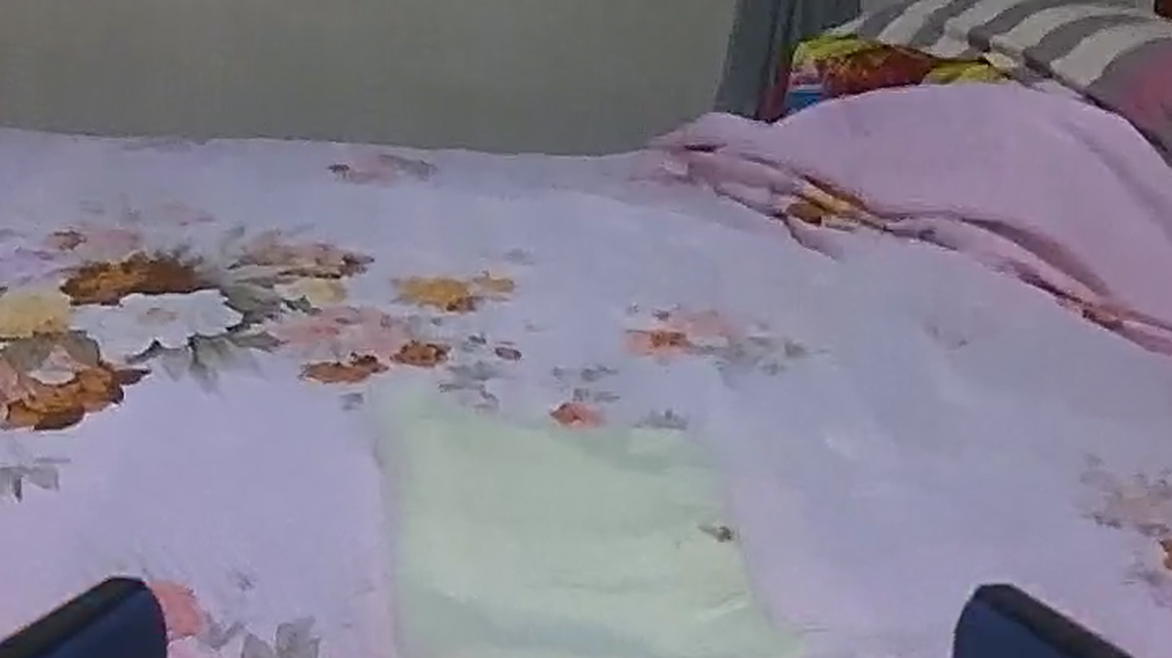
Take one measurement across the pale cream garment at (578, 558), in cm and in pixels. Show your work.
Physical span ~ 17.5 cm
Endpoints: (387, 567), (742, 551)
Span in pixels = sqrt((742 - 387)**2 + (567 - 551)**2) = 355 px
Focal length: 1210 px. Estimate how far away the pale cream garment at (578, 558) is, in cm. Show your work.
Depth = focal length * physical span / span in pixels = 1210 * 17.5 / 355 = 59.6 cm
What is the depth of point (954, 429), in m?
0.831
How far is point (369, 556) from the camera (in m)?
0.597
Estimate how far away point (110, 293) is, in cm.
91.5
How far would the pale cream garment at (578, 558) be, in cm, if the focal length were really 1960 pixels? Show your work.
Depth = focal length * physical span / span in pixels = 1960 * 17.5 / 355 = 96.6 cm
